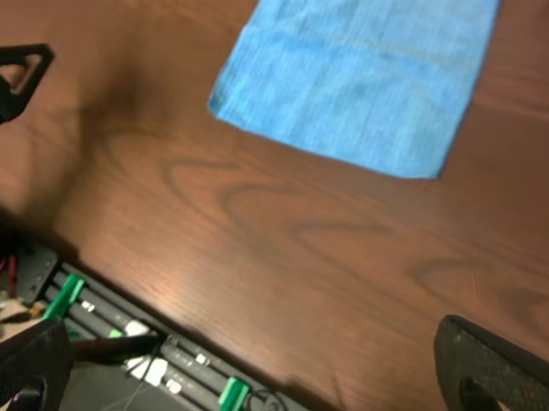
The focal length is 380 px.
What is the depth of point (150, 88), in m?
0.544
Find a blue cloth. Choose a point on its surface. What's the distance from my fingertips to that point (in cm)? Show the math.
Where the fingertips would meet: at (245, 345), depth ≈ 9.5 cm
Blue cloth: at (349, 76), depth ≈ 47.8 cm
Ahead = object depth − fingertip depth = 47.8 − 9.5 = 38.3 cm
Right of the fingertips ≈ 13.1 cm
Down from the fingertips ≈ -20.2 cm
Total distance = √(ahead² + right² + down²) = √(38.3² + 13.1² + (-20.2)²) = 45.2 cm
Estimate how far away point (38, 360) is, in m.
0.081
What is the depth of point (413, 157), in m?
0.431
